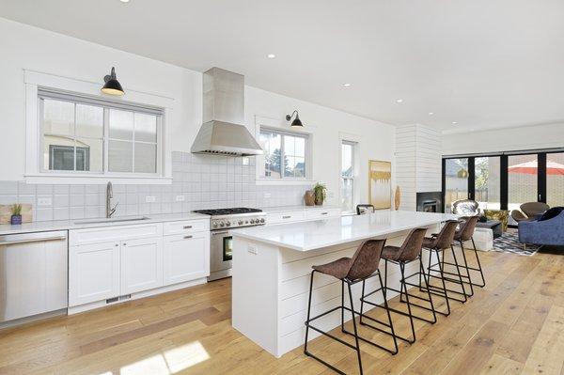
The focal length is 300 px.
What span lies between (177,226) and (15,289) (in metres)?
1.51

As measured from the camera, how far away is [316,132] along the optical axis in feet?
19.8

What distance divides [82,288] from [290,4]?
3.34 metres

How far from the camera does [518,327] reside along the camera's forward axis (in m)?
2.80

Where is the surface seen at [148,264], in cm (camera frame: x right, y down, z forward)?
(-150, 86, 341)

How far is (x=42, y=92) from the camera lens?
3.30 metres

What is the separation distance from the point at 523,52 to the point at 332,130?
11.0 feet

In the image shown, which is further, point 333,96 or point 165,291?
point 333,96

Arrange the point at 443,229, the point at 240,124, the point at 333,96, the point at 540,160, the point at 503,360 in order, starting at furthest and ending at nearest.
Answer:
1. the point at 540,160
2. the point at 333,96
3. the point at 240,124
4. the point at 443,229
5. the point at 503,360

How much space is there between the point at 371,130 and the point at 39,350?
23.1ft

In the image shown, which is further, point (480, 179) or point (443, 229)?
point (480, 179)

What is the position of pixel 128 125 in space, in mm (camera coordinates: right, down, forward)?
(-1994, -805, 3941)

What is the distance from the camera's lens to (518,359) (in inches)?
90.2

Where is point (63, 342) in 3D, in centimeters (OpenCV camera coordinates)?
(-179, 127, 249)

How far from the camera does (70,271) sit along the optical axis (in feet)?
9.58

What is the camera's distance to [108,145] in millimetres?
3770

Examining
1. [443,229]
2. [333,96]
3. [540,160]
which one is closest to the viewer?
[443,229]

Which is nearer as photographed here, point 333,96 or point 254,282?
point 254,282

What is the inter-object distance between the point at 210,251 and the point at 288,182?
214 centimetres

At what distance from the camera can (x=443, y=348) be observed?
2443 mm

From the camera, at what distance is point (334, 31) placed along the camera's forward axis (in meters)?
3.21

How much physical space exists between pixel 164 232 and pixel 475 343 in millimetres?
3216

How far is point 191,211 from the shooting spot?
423cm
